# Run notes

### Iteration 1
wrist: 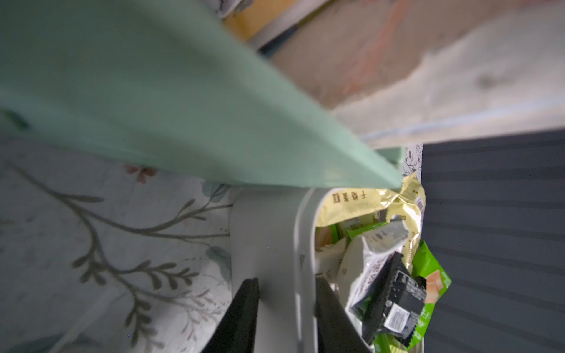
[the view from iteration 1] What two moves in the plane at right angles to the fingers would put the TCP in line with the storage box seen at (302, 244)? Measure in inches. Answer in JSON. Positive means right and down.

{"right_in": 0.3, "down_in": -1.1}


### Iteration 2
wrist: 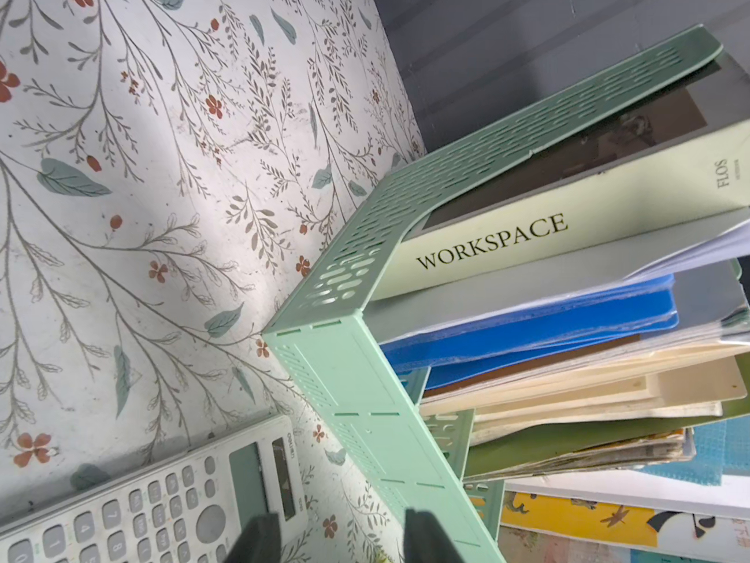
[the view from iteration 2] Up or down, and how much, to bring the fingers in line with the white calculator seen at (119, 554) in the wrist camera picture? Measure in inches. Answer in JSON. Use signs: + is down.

{"down_in": 3.5}


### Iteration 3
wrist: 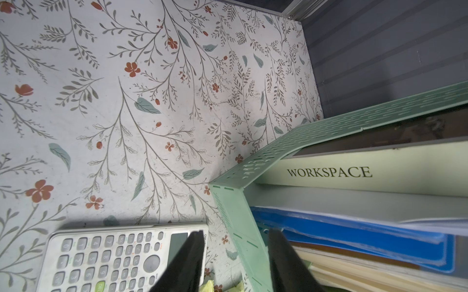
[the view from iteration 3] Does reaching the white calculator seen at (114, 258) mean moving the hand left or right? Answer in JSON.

{"answer": "left"}

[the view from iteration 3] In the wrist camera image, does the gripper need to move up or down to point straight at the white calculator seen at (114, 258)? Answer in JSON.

{"answer": "down"}

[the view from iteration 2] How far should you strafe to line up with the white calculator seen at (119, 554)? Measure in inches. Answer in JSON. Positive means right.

{"right_in": -4.0}

